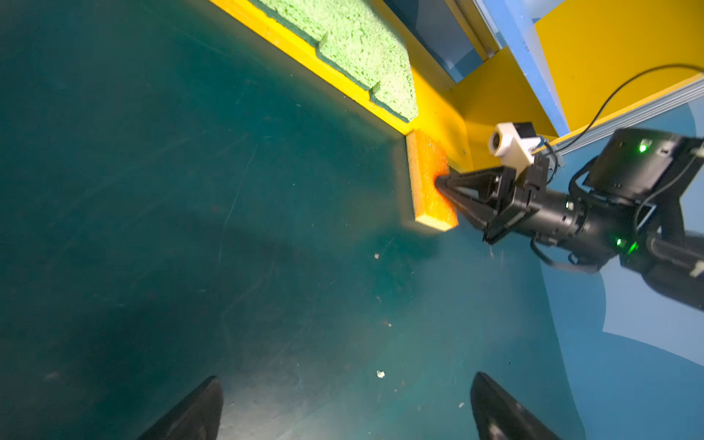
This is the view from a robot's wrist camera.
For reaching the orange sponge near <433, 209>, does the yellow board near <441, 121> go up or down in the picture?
down
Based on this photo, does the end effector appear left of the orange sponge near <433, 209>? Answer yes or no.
Yes
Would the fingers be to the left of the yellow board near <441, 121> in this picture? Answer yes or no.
Yes
